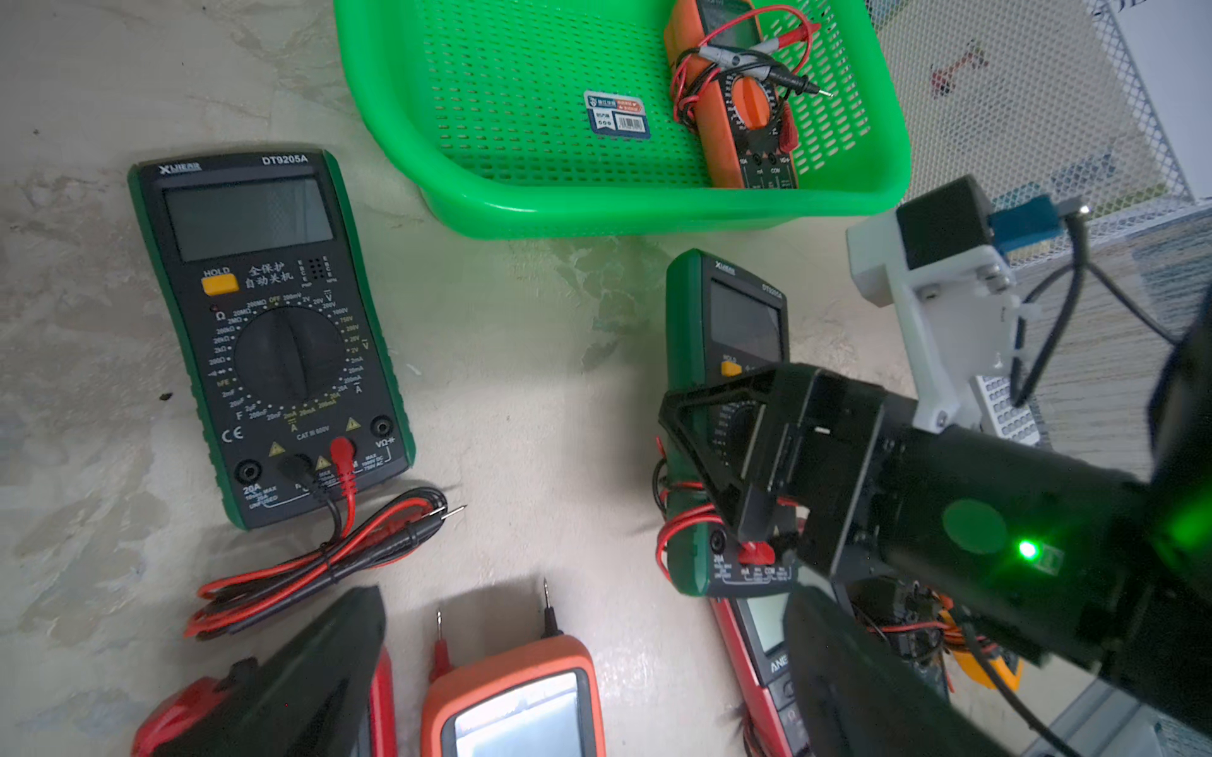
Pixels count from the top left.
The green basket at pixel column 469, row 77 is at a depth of 28.8 cm.
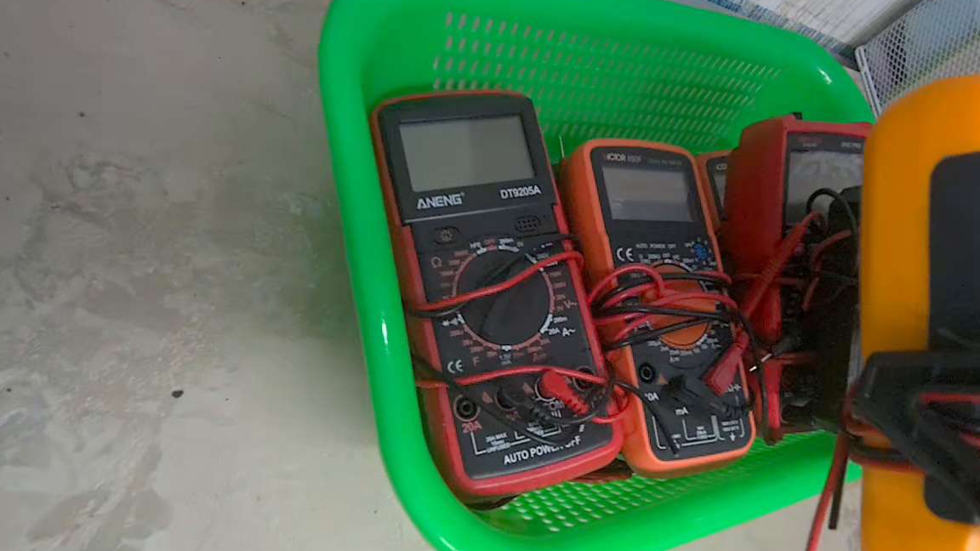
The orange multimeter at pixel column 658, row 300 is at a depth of 28.5 cm.
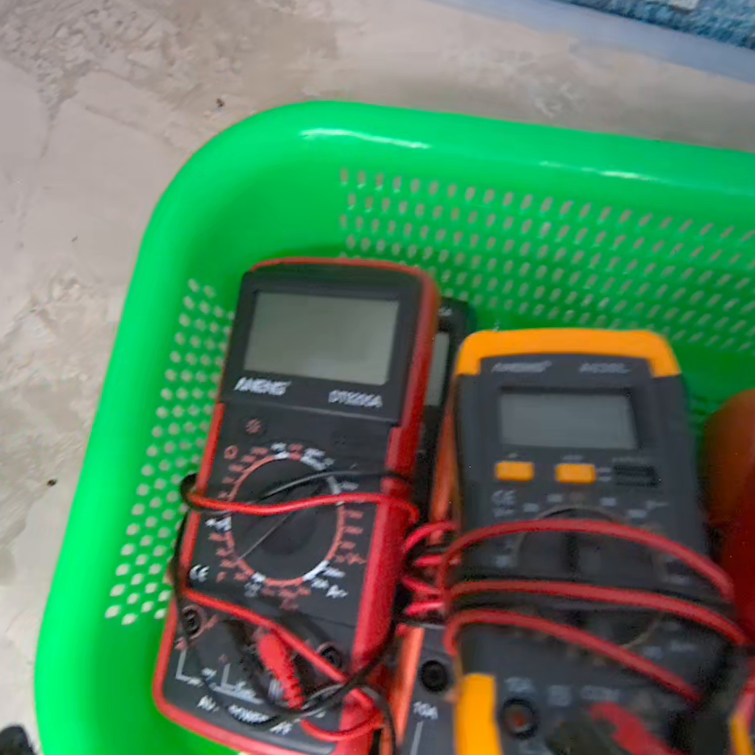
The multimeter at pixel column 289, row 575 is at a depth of 20.7 cm.
